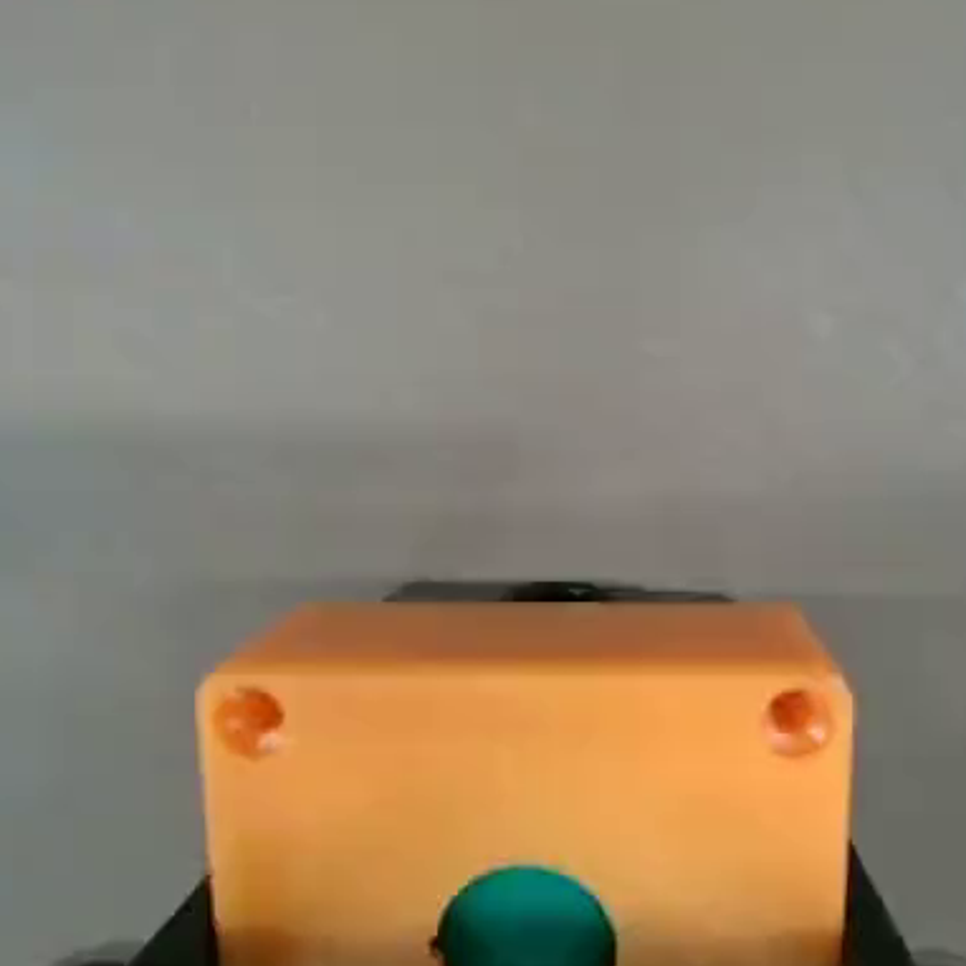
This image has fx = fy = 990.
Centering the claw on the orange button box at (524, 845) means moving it 0 millimeters left and 20 millimeters up.
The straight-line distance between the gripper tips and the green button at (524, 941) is 38 millimeters.
